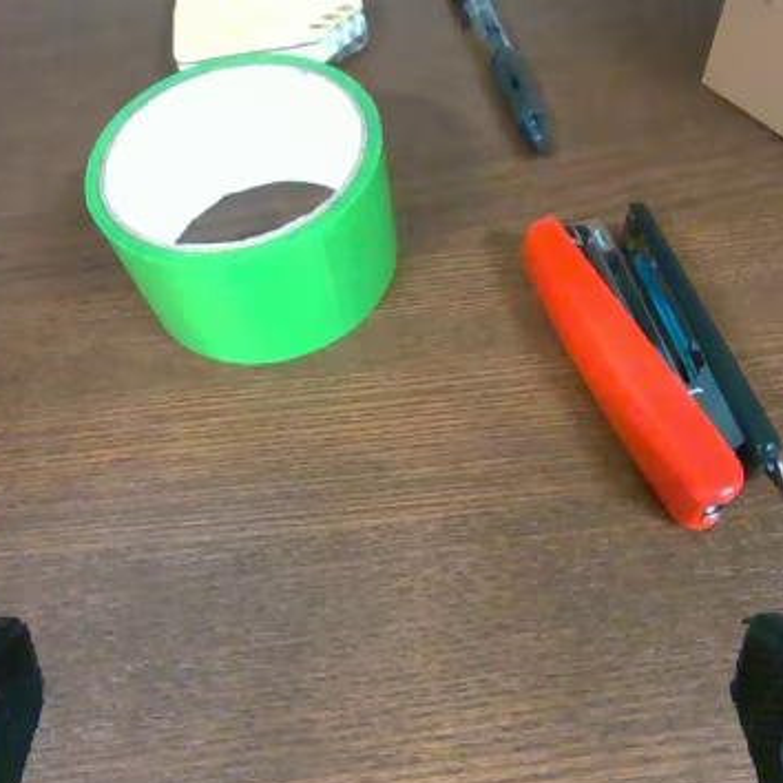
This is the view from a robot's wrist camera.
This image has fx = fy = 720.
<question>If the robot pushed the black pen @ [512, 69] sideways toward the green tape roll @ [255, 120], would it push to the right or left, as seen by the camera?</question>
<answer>left</answer>
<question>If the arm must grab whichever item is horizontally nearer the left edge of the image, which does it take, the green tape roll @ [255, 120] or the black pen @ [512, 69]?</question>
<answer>the green tape roll</answer>
